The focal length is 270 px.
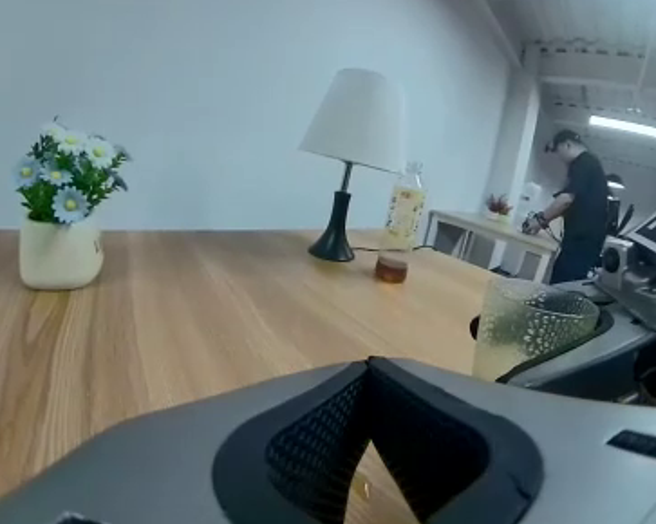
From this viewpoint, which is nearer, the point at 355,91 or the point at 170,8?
the point at 355,91

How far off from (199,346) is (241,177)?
0.93 metres

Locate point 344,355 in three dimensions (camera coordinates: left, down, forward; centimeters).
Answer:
(-1.6, 10.3, 30.0)

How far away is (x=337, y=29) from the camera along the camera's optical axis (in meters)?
0.97

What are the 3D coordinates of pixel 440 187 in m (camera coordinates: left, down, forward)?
(-0.858, -0.569, 1.918)

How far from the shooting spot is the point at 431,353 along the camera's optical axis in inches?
12.36

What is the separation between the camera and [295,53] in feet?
3.09

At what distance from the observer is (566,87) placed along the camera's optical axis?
236.6 cm

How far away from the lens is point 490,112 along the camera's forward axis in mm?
1995

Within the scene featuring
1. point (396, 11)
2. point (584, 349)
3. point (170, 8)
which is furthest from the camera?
point (396, 11)

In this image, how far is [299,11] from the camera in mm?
854

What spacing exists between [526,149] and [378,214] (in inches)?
85.10

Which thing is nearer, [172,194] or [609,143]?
[172,194]

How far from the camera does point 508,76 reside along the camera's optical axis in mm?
1988

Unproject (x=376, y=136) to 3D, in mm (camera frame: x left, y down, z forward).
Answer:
(-76, -204, 406)

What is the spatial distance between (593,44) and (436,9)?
6.585 feet

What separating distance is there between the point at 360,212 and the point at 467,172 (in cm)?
127.6

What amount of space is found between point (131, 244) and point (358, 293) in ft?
1.29

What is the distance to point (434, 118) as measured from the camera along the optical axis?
62.18 inches

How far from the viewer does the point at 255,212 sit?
117.7 cm

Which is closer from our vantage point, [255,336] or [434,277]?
[255,336]

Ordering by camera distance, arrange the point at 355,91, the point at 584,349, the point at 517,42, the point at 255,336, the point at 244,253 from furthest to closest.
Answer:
1. the point at 517,42
2. the point at 244,253
3. the point at 355,91
4. the point at 255,336
5. the point at 584,349

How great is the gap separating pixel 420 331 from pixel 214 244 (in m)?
0.39
